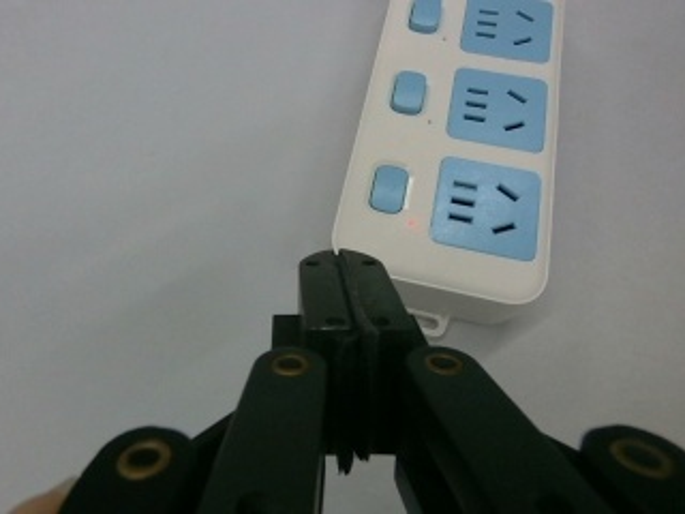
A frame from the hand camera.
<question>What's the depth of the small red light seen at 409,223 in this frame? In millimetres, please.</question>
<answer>Roughly 159 millimetres</answer>
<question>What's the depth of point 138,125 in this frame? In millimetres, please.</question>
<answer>Roughly 206 millimetres</answer>
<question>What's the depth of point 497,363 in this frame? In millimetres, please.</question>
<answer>Roughly 172 millimetres</answer>
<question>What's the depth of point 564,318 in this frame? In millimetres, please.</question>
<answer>Roughly 180 millimetres</answer>
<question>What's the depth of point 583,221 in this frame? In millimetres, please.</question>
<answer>Roughly 196 millimetres</answer>
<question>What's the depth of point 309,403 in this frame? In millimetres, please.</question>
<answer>Roughly 64 millimetres</answer>
